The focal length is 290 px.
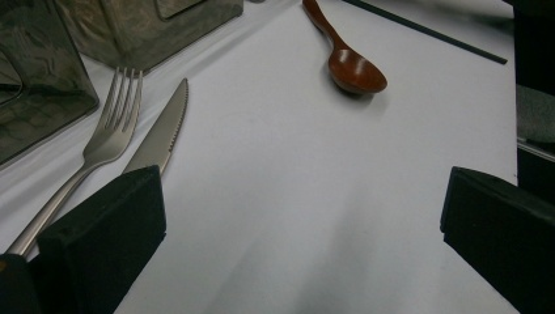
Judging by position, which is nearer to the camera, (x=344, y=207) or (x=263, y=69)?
(x=344, y=207)

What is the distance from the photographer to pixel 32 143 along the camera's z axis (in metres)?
0.164

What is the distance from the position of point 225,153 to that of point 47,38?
111 mm

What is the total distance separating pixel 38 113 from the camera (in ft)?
0.524

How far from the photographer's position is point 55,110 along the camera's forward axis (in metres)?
0.168

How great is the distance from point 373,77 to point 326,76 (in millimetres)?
40

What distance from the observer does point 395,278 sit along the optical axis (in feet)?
0.457

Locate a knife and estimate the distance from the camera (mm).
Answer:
(162, 131), 182 mm

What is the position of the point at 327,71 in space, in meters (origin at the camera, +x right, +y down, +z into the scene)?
(0.043, -0.074, 0.246)

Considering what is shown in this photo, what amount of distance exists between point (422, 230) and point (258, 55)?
18.8 centimetres

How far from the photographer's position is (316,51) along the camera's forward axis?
26.4 cm

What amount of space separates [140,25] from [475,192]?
0.711 feet

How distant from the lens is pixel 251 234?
0.146 metres

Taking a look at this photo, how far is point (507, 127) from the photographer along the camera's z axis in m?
0.219

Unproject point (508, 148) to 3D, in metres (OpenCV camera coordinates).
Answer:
(0.167, -0.006, 0.204)

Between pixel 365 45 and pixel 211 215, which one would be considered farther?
pixel 365 45

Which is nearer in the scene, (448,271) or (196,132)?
(448,271)

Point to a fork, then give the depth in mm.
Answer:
(111, 131), 178 mm

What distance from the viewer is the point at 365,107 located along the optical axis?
0.219 m
